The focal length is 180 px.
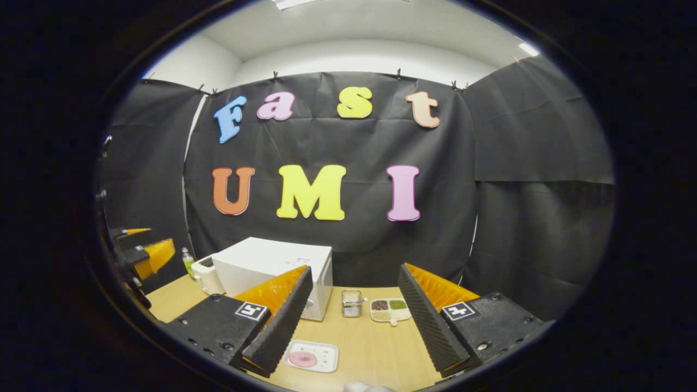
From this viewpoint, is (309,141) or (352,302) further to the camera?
(309,141)

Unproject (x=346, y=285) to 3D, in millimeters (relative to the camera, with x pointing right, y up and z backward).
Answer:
(-21, -531, -862)

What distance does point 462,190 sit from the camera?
2.586 feet

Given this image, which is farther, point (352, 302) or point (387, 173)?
point (387, 173)

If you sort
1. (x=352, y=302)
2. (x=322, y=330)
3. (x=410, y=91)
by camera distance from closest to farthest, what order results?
(x=322, y=330)
(x=352, y=302)
(x=410, y=91)

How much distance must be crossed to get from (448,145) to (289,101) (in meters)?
0.919

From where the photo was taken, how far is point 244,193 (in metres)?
0.801

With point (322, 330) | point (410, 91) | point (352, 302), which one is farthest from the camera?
point (410, 91)

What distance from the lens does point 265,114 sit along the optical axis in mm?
793

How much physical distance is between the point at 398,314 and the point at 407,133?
3.060 feet

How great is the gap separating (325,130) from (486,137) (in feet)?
2.809

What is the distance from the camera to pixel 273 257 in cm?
56.2

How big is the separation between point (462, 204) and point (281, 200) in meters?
0.955

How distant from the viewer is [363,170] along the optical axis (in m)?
0.826

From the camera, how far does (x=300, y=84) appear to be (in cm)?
78.4

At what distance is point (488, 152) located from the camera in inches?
25.34

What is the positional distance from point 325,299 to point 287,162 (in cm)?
74.1

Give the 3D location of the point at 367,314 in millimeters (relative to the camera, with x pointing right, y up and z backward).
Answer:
(68, -499, -536)

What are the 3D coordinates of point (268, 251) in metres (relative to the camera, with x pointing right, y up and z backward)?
(-0.324, -0.232, -0.614)

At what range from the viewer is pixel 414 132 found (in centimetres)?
79.6

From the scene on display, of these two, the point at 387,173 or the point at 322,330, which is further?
the point at 387,173

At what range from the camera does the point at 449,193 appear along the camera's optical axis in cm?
79.8

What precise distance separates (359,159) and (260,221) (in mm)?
629
